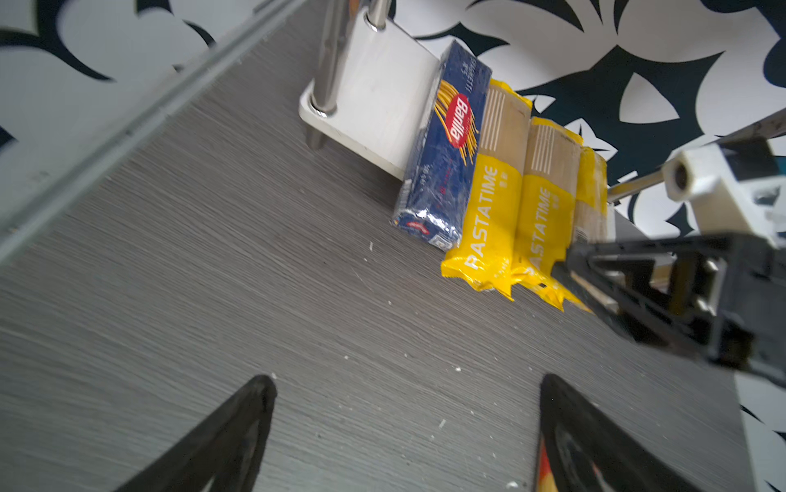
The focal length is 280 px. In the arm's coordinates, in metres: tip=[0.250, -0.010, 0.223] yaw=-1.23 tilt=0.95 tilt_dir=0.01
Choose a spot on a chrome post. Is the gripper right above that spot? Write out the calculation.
Chrome post: pixel (329, 64)
Spot straight below the gripper: (310, 375)
Gap right in the image ≈ -0.032 m (as if seen from straight overhead; perspective puts the point's pixel right of the landing spot)
Gap up in the image ≈ 0.234 m
Image right, in the arm's axes = (cos(yaw), sin(yaw)) = (cos(-1.23), sin(-1.23)) = (0.334, -0.942)
Image up, in the arm's axes = (-sin(yaw), cos(yaw)) = (0.942, 0.334)
Move = gap right × image right + gap up × image up = -0.032 × (0.334, -0.942) + 0.234 × (0.942, 0.334) = (0.210, 0.108) m
New position = tip + move = (0.250, -0.010) + (0.210, 0.108) = (0.460, 0.098) m
Distance to move = √(0.210² + 0.108²) = 0.236 m
Lined up (within 0.02 m)? 0.236 ≥ 0.02, so no
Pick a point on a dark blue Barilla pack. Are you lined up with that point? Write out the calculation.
Dark blue Barilla pack: pixel (447, 149)
Spot straight below the gripper: (310, 375)
Gap right in the image ≈ 0.100 m
Gap up in the image ≈ 0.207 m
Image right, in the arm's axes = (cos(yaw), sin(yaw)) = (cos(-1.23), sin(-1.23)) = (0.334, -0.942)
Image up, in the arm's axes = (-sin(yaw), cos(yaw)) = (0.942, 0.334)
Move = gap right × image right + gap up × image up = 0.100 × (0.334, -0.942) + 0.207 × (0.942, 0.334) = (0.228, -0.025) m
New position = tip + move = (0.250, -0.010) + (0.228, -0.025) = (0.478, -0.035) m
Distance to move = √(0.228² + (-0.025)²) = 0.229 m
Lined up (within 0.02 m)? 0.229 ≥ 0.02, so no
